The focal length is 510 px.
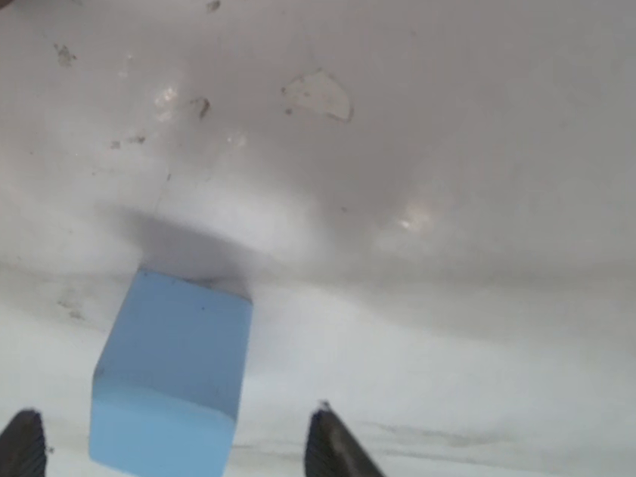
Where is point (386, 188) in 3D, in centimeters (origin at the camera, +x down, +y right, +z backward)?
(-1.0, 1.2, -10.8)

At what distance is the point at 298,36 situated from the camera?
90 millimetres

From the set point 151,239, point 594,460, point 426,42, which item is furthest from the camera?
point 594,460

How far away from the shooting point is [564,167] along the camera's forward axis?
0.10 meters

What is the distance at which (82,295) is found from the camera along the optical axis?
0.13m

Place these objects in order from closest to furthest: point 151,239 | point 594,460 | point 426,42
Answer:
point 426,42 → point 151,239 → point 594,460

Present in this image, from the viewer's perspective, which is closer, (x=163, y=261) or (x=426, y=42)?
(x=426, y=42)

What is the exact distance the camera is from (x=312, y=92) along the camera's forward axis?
0.10m

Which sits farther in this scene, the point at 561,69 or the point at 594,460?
the point at 594,460

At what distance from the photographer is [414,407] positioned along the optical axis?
14.3 cm

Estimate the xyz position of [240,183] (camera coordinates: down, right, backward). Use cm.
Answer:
(-1.1, -1.7, -10.8)

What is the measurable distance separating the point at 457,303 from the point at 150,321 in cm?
6.6

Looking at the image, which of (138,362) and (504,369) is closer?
(138,362)

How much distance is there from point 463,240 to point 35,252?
3.94 inches

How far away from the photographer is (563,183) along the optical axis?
0.350 feet

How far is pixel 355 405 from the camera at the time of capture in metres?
0.14

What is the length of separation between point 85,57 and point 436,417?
11.6cm

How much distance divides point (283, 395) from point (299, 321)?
2.5 cm

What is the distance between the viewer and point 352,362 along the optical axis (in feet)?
0.45

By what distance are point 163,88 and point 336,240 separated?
0.05 metres

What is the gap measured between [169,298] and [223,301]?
1.3 cm

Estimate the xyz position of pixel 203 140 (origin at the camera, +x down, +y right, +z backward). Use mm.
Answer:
(-19, -23, -102)

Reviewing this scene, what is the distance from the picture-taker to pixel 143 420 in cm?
10.6
